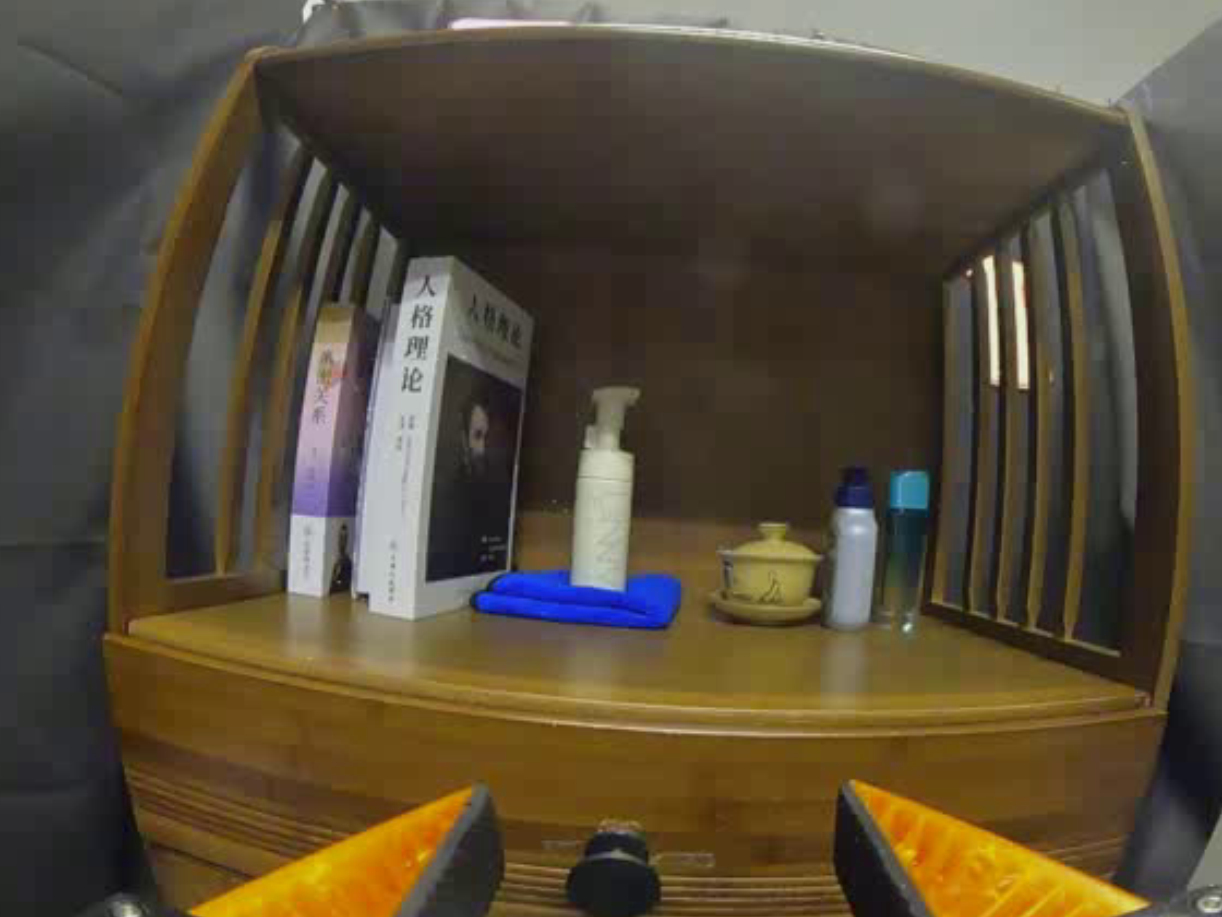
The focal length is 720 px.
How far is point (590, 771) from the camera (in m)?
0.331
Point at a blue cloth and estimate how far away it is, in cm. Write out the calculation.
Position in the image: (577, 599)
Edge pixels: (476, 595), (681, 603)
Size in the image = √((681 - 476)² + (603 - 595)²) = 205 px
True size ≈ 17.0 cm
Distance = focal length × true size / size in the image = 720 × 17.0 / 205 = 59.7 cm
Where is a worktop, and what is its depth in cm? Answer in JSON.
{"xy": [647, 667], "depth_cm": 42.5}
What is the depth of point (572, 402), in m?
0.757
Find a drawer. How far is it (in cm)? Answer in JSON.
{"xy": [647, 793], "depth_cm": 33.0}
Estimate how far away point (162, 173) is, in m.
0.971
